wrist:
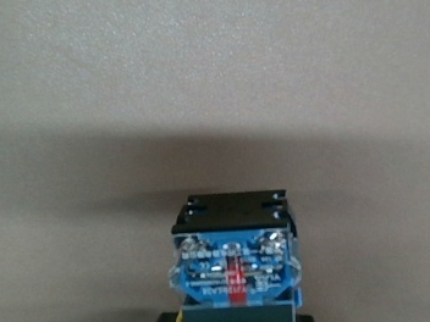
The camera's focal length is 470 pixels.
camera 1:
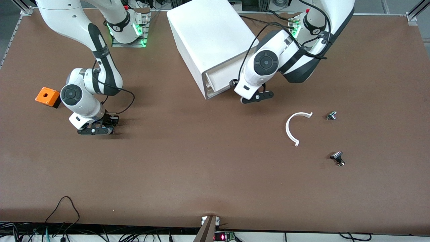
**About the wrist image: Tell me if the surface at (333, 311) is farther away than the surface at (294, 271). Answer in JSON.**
{"value": true}

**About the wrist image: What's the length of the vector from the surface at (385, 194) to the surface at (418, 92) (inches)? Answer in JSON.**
{"value_in": 1.5}

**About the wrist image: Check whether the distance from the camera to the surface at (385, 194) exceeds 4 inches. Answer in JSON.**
{"value": true}

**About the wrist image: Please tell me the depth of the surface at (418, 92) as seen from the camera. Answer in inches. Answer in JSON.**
{"value_in": 6.4}

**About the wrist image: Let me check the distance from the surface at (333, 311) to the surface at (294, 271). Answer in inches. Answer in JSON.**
{"value_in": 2.2}

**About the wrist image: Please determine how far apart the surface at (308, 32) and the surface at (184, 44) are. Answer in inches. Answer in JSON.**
{"value_in": 1.7}

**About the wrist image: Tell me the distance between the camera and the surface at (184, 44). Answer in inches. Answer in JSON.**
{"value_in": 6.4}

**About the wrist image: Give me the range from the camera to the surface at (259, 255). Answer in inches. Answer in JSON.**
{"value_in": 5.0}

